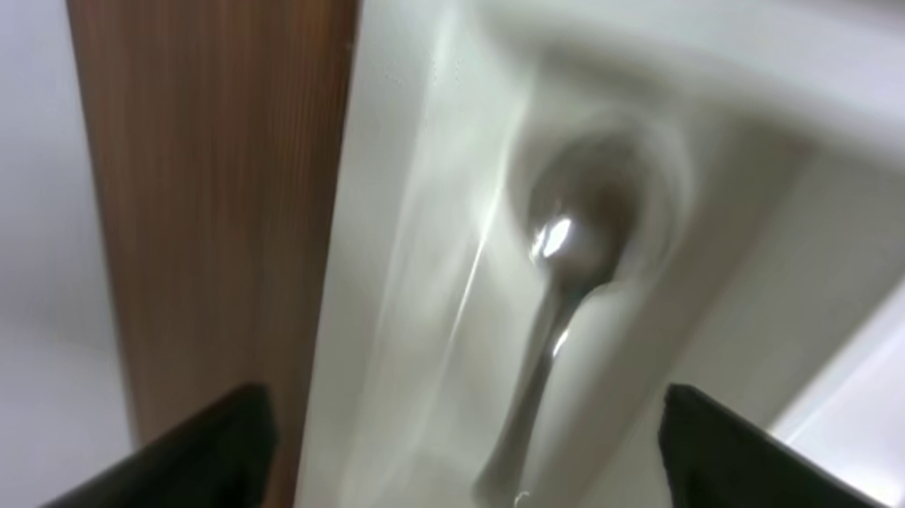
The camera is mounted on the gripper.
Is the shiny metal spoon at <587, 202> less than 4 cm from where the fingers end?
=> No.
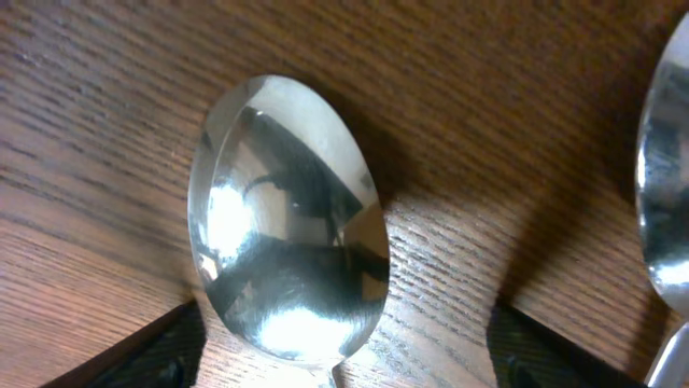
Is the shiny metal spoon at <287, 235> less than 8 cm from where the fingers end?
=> Yes.
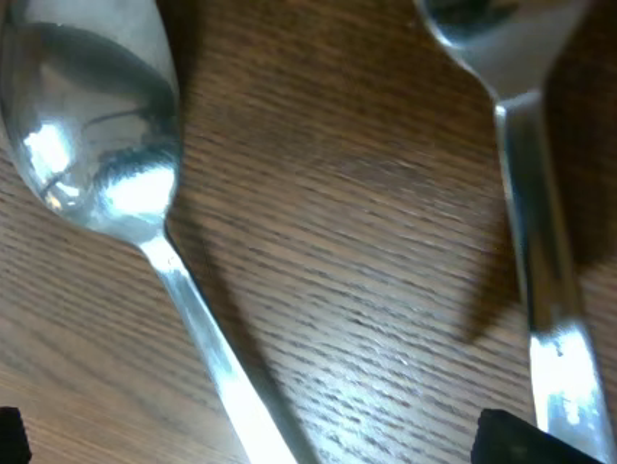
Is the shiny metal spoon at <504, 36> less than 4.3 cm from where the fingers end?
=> No.
